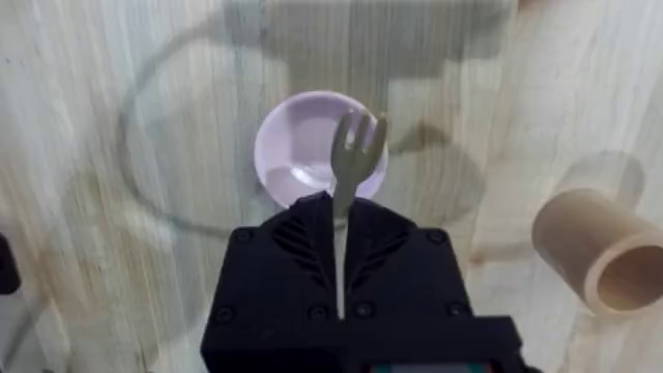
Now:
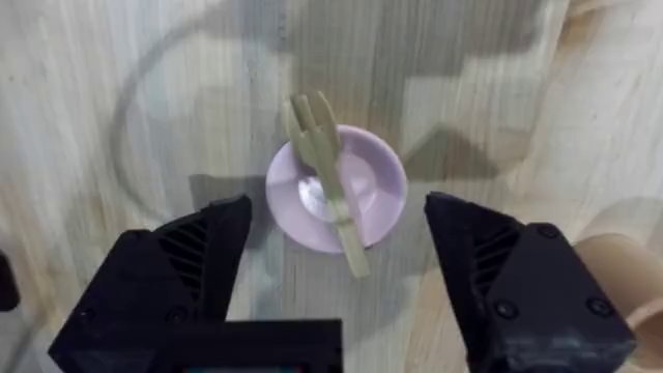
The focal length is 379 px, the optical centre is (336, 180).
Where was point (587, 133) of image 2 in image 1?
[552, 90]
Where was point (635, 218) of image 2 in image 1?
[603, 171]
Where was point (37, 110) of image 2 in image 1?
[33, 91]
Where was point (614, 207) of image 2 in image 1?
[583, 162]
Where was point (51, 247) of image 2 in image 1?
[49, 227]
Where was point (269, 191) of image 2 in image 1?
[258, 159]
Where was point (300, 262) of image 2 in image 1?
hidden
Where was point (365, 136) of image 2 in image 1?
[344, 101]
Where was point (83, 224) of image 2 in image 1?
[80, 203]
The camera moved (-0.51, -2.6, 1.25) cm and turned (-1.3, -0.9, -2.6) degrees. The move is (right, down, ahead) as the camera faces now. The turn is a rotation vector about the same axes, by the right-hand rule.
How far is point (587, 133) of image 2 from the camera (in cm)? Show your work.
In image 1: (552, 90)
Lens distortion: small
Corrected for the turn = (552, 90) rotated by (1.3, 0.9, 2.6) degrees = (565, 90)
Disparity in y = 90 - 133 = -43 px
Pixels from centre = 90 - 180 = -90 px
Depth = (focal length * move down - pixels from centre * move ahead) / disparity = (379 * (-2.6) - (-90) * 1.25) / (-43) = (-985.4 - (-112.5)) / (-43) = -872.9 / (-43) = 20.3 cm
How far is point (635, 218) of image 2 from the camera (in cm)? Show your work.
In image 1: (603, 171)
Lens distortion: small
Corrected for the turn = (603, 171) rotated by (1.3, 0.9, 2.6) degrees = (612, 175)
Disparity in y = 175 - 218 = -43 px
Pixels from centre = 175 - 180 = -5 px
Depth = (focal length * move down - pixels from centre * move ahead) / disparity = (379 * (-2.6) - (-5) * 1.25) / (-43) = (-985.4 - (-6.25)) / (-43) = -979.15 / (-43) = 22.8 cm
